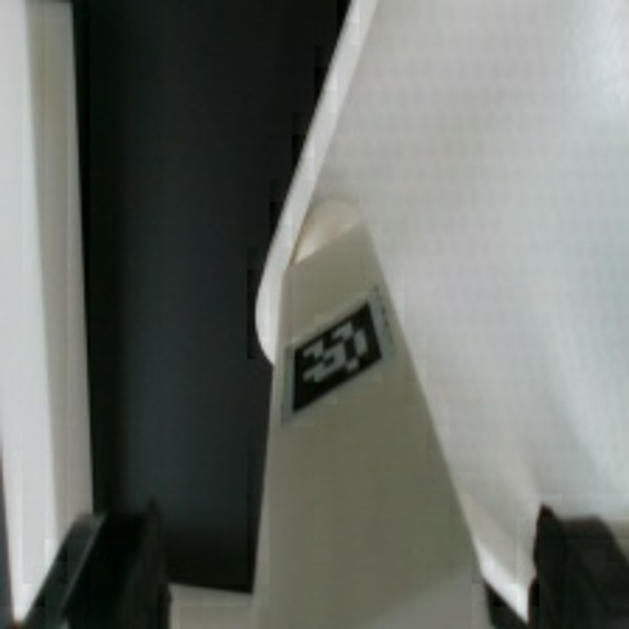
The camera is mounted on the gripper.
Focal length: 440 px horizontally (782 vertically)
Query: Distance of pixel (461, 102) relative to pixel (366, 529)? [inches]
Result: 5.5
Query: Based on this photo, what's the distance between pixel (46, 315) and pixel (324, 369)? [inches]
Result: 4.9
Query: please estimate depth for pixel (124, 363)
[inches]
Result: 8.0
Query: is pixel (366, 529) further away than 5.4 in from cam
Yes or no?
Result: no
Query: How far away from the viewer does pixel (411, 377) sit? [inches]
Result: 3.5
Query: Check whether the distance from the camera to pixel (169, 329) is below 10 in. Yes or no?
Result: yes
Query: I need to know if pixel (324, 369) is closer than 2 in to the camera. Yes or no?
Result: no
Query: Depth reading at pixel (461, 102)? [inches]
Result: 7.0
